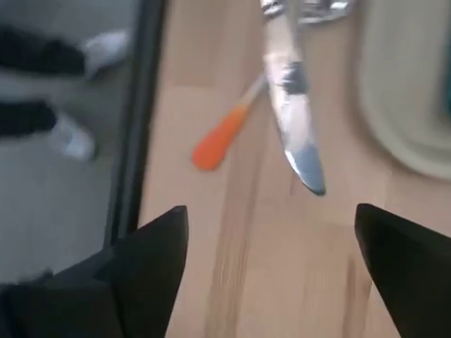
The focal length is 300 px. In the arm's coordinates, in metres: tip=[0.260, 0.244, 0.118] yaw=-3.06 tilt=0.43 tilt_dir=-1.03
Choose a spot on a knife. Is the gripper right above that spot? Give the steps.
Knife: at (284, 65)
Spot straight below the gripper: (287, 195)
Gap right in the picture: about -0.002 m
Gap up in the picture: about 0.098 m
Picture right, in the arm's axes = (cos(yaw), sin(yaw)) = (cos(-3.06), sin(-3.06)) = (-0.997, -0.082)
Picture up, in the arm's axes = (-sin(yaw), cos(yaw)) = (0.082, -0.997)
Move = gap right * picture right + gap up * picture up = -0.002 * (-0.997, -0.082) + 0.098 * (0.082, -0.997) = (0.010, -0.098) m
New position = tip + move = (0.260, 0.244) + (0.010, -0.098) = (0.270, 0.146) m
Length of the move = sqrt(0.010^2 + (-0.098)^2) = 0.099 m
Lined up (within 0.02 m)? 0.099 >= 0.02, so no
